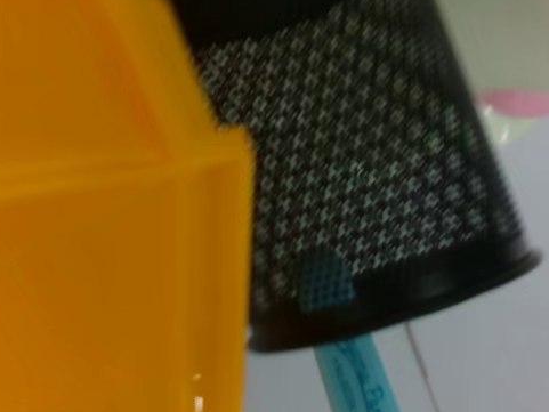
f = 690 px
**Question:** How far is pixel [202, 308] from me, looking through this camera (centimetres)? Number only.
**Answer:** 12.8

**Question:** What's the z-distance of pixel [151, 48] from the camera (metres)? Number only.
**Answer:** 0.113

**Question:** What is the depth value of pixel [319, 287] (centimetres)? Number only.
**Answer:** 16.4

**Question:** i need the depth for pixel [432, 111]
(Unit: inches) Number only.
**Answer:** 6.6

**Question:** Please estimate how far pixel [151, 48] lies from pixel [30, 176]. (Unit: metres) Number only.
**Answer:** 0.030

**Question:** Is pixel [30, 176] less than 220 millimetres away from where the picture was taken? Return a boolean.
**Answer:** true

